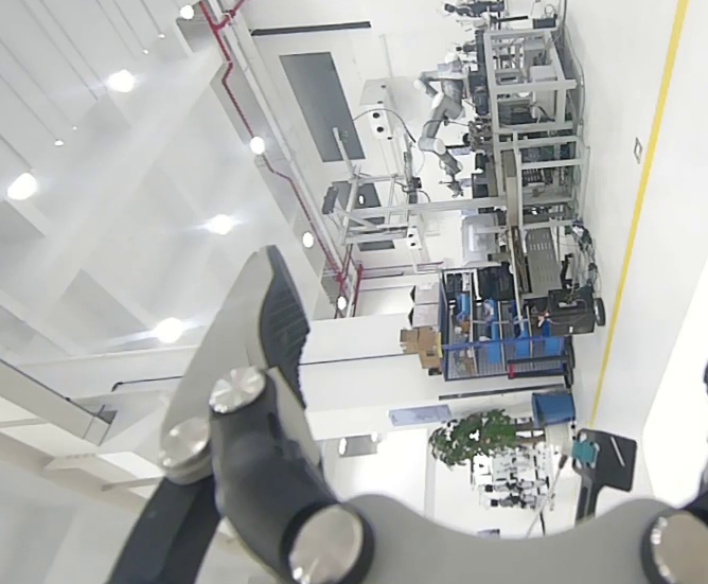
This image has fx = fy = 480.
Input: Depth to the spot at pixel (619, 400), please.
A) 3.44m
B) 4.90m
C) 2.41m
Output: A
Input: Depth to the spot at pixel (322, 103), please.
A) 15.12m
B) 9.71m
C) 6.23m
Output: C
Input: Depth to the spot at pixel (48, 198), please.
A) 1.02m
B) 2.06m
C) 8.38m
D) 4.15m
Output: D
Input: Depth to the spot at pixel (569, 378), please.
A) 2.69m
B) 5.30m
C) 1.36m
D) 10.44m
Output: B
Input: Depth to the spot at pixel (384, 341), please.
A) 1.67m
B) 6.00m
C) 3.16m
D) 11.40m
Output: B
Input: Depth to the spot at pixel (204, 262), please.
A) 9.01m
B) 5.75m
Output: B
